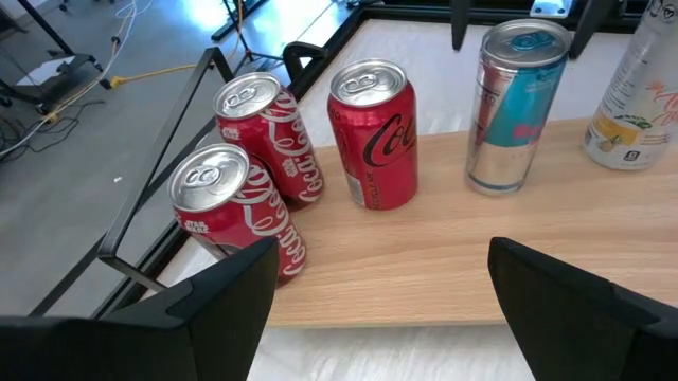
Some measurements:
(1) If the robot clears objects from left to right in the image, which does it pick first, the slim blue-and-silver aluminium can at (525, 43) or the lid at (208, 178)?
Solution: the lid
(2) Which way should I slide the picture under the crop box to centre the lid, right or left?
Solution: right
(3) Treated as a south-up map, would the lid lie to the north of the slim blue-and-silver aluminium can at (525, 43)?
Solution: yes
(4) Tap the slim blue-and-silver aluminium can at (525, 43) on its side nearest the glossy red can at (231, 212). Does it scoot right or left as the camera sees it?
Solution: right
